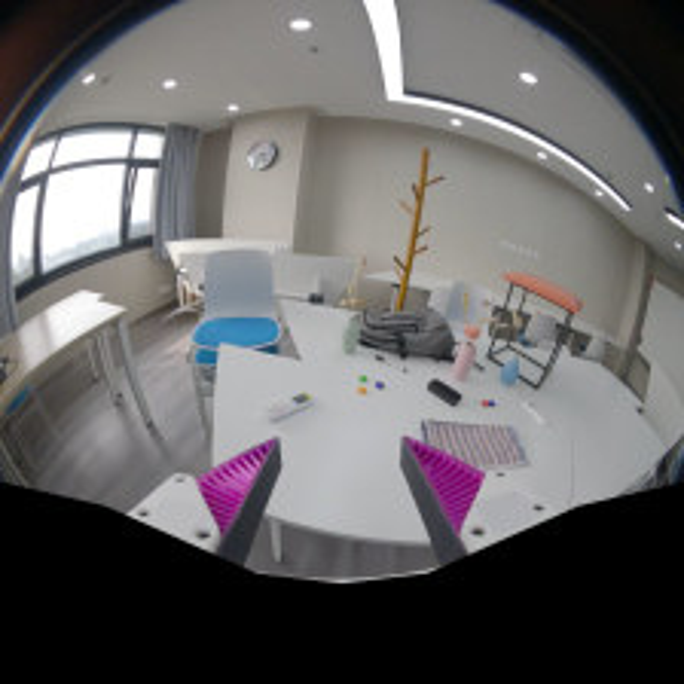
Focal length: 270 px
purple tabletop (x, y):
No purple tabletop in this image.
point (178, 236) range from camera:
2.7 m.
closest between the white tabletop near (337, 459) and point (245, 218):
The white tabletop near (337, 459).
small checked towel in frame:
Yes.
measured distance point (361, 328) to the wooden coat stand near (413, 230):
0.8 m.
blue chair position in the image:
(236, 322)
Distance (point (166, 258), point (340, 203)):
2.2 m.
